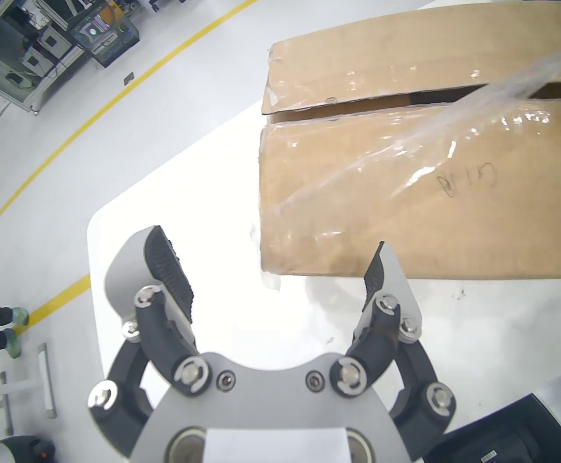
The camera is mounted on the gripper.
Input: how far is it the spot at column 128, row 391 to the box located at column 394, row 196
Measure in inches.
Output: ~6.9 in
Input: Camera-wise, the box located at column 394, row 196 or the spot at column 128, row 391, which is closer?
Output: the spot at column 128, row 391
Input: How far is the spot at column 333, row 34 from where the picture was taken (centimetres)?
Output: ~19.5 cm
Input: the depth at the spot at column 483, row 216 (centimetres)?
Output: ~12.6 cm
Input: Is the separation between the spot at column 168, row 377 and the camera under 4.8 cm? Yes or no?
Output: no
